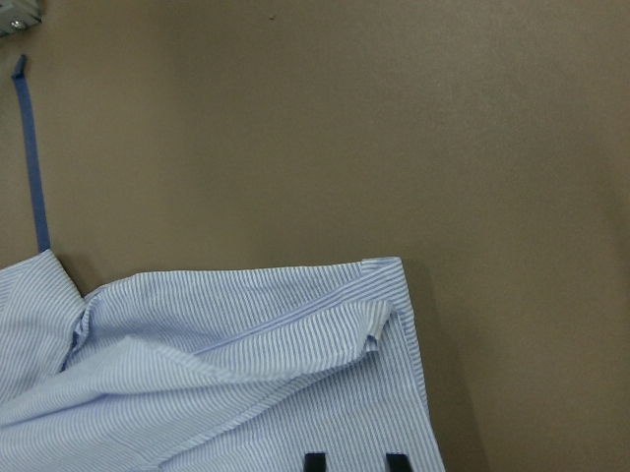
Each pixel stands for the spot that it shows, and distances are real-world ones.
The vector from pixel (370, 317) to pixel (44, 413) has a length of 21.1 cm.
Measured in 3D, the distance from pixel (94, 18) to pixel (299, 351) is 25.8 cm.
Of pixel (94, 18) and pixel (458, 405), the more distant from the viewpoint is pixel (94, 18).
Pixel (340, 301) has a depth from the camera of 24.9 cm.
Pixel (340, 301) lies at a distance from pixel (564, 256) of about 11.6 cm.
